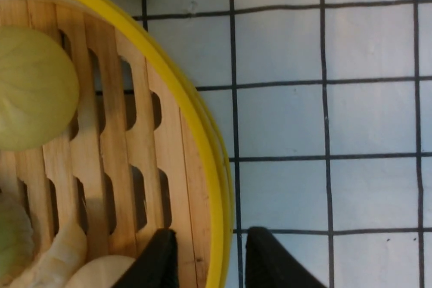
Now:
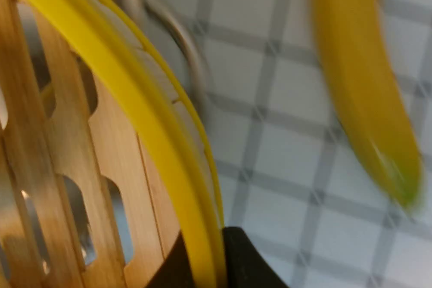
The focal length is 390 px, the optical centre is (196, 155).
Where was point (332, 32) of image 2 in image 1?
out of view
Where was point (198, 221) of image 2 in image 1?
moved
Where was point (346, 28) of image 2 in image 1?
out of view
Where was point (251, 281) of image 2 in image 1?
on the gripper
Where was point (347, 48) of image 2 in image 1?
out of view
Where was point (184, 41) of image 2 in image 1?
out of view
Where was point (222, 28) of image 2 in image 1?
out of view
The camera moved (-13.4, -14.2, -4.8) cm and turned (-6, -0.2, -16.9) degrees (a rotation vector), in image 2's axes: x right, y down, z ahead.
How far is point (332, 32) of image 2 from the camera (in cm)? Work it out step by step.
Match in image 1: out of view, so can't triangulate
Depth ≈ 22.1 cm
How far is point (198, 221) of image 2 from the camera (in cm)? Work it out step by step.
Match in image 1: it moved, so can't triangulate
Depth ≈ 7.9 cm
